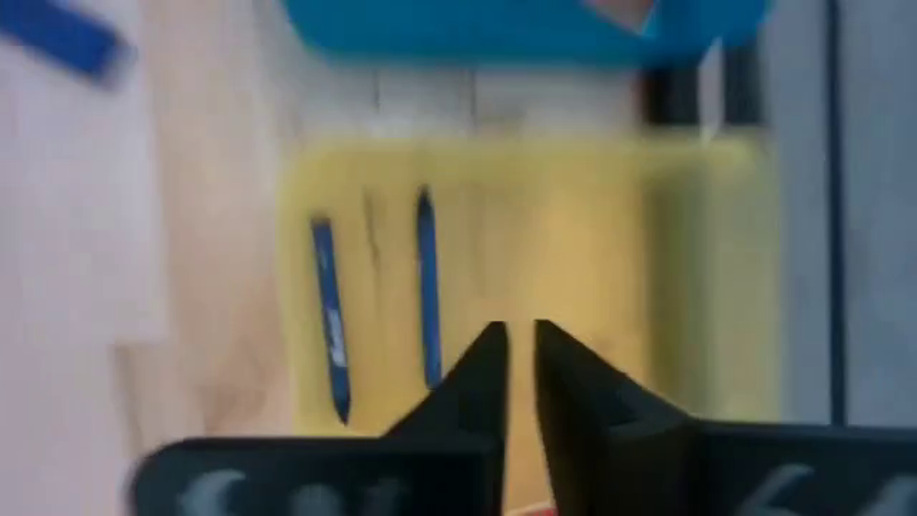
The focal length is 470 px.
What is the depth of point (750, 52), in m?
0.272
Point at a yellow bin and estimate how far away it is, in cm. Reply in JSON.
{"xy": [606, 235], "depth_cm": 24.0}
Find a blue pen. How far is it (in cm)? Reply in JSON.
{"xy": [323, 238], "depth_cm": 19.8}
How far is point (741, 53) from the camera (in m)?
0.270
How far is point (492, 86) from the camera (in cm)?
21.9
